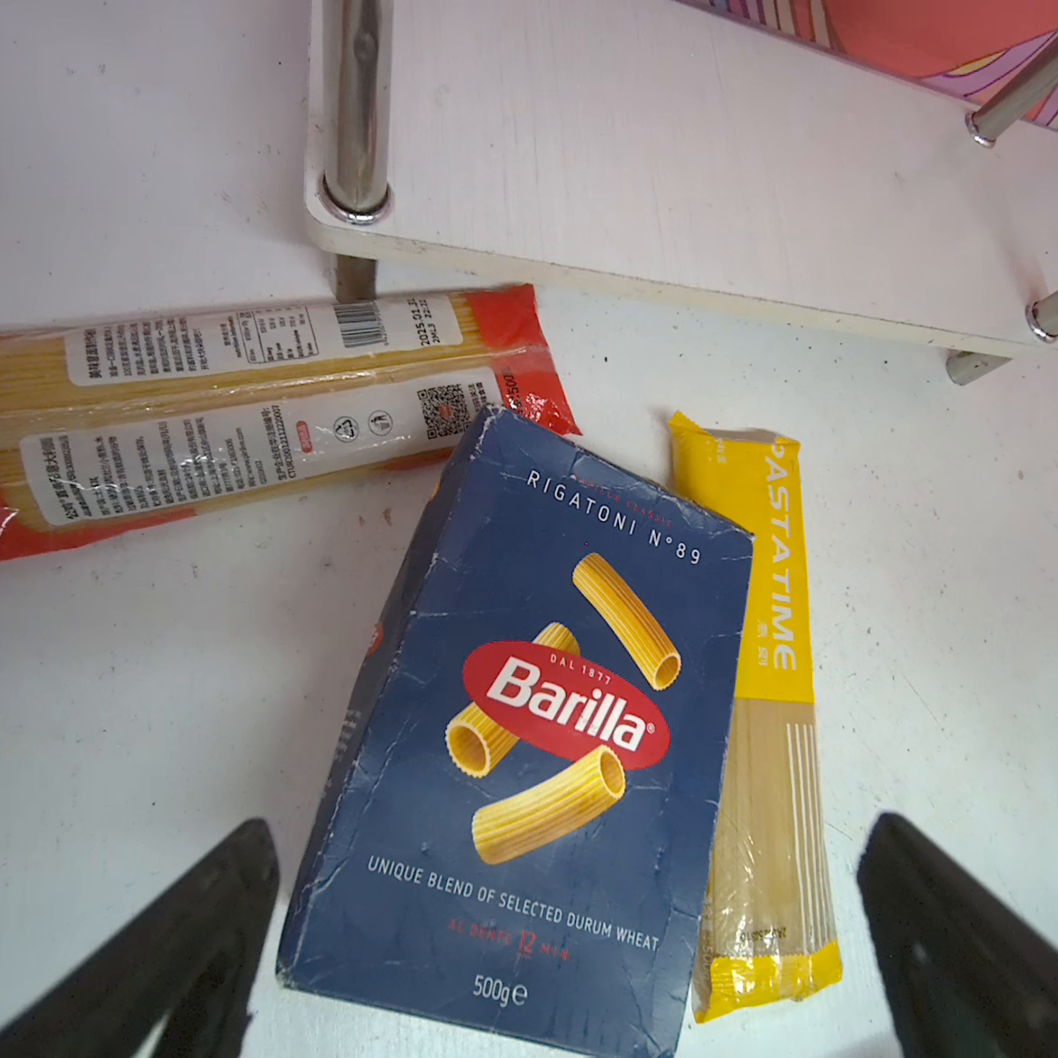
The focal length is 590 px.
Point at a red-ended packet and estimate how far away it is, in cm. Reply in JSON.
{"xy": [16, 446], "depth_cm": 21.9}
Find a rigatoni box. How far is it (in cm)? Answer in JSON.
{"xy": [503, 879], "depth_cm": 20.2}
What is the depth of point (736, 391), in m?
0.391
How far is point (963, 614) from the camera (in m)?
0.408
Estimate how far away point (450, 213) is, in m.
0.273
